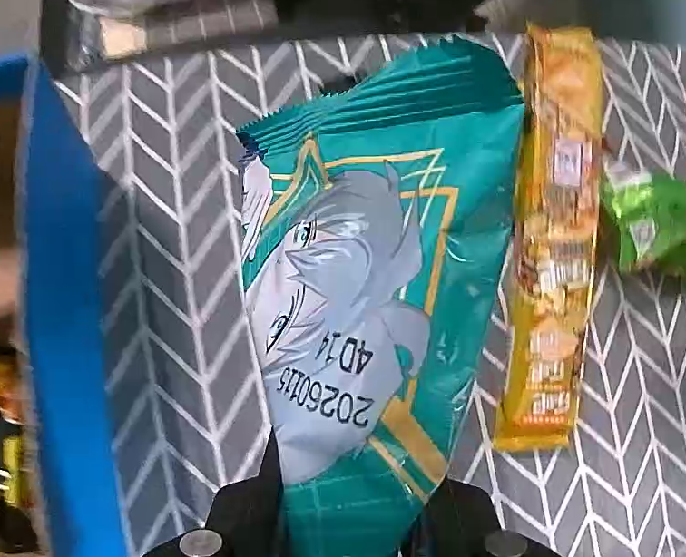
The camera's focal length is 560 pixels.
Which is further into the scene, the long yellow wrapped bar @ [549, 264] or the date code @ [327, 397]?
[a] the date code
[b] the long yellow wrapped bar
-> b
Does the small green wrapped sweet @ [654, 222] lie farther from the camera than the surface at [157, 73]?
[a] No
[b] Yes
-> a
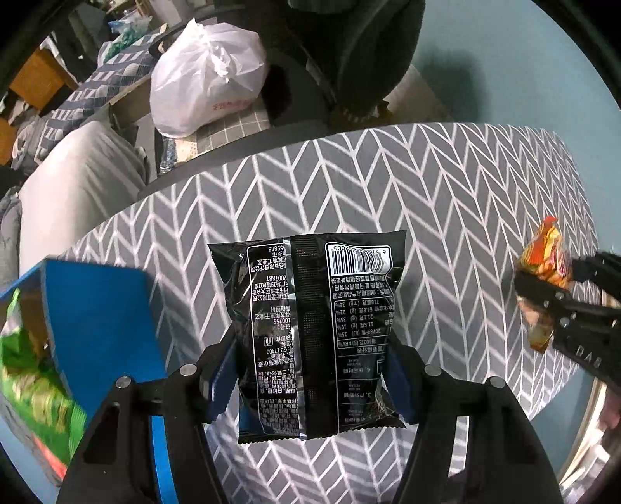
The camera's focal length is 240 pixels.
Which is further into the scene, the black snack packet @ [311, 322] or the grey chevron tablecloth @ [446, 186]?
[a] the grey chevron tablecloth
[b] the black snack packet
-> a
Does the surface at [270, 63] lie farther from the camera than the dark chair @ [349, 58]?
[a] No
[b] Yes
-> b
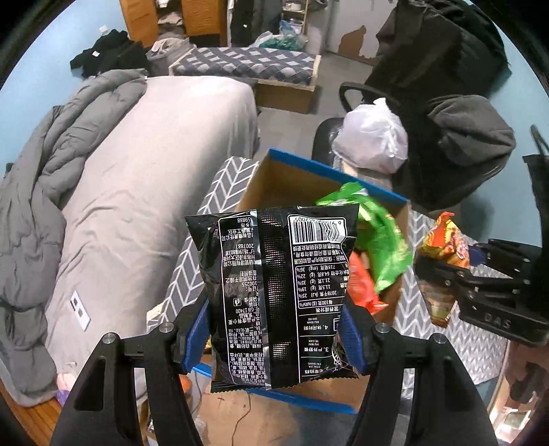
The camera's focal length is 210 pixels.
Which is further into the scene, the black snack bag @ [275, 292] or the blue-rimmed cardboard box @ [295, 161]?
[a] the blue-rimmed cardboard box
[b] the black snack bag
-> a
Does the green bag @ [381, 233] lie farther from the camera than the white plastic bag @ [374, 137]?
[a] Yes
[b] No
-> b
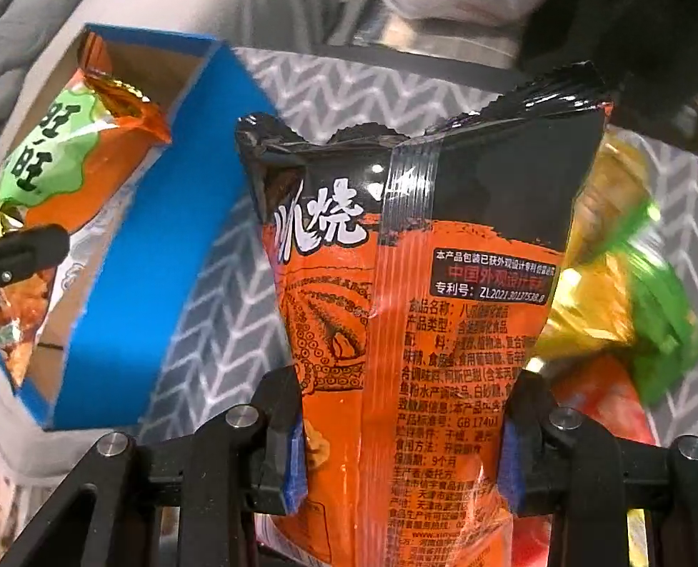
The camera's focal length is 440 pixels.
Which is further into the scene, the orange-and-black snack bag @ [422, 277] or the box @ [136, 277]?
[a] the orange-and-black snack bag
[b] the box
-> b
Does the red pack @ [607, 392] lie farther from the camera than the surface at [231, 207]?
[a] No
[b] Yes
-> a
